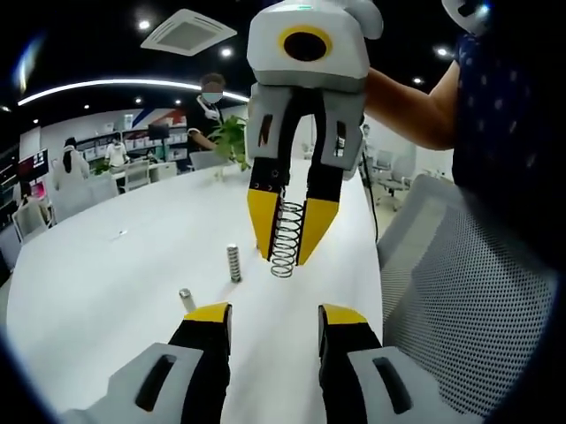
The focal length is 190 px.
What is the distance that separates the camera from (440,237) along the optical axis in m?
0.184

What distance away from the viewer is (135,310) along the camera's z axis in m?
0.170

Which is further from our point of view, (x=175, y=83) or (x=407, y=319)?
(x=175, y=83)

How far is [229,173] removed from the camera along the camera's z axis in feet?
3.549

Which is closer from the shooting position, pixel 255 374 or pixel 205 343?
pixel 205 343

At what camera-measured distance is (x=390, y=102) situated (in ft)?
0.637

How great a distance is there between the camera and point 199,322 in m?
0.073

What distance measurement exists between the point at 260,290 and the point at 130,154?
4729 millimetres

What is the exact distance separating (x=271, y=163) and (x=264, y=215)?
0.113 feet

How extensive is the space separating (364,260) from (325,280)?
9.6 centimetres

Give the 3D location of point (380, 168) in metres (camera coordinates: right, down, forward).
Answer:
(2.391, -1.195, 3.894)

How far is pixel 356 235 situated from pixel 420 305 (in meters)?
0.231

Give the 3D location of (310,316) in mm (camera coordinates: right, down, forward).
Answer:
(36, 115, 196)

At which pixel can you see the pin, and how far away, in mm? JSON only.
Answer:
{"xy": [187, 299], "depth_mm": 146}

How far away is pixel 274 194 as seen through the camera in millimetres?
119

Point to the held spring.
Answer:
(287, 237)

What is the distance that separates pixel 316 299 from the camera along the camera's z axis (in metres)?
0.222

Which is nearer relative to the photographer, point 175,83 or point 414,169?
point 175,83

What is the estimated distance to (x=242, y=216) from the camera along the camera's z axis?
0.471m
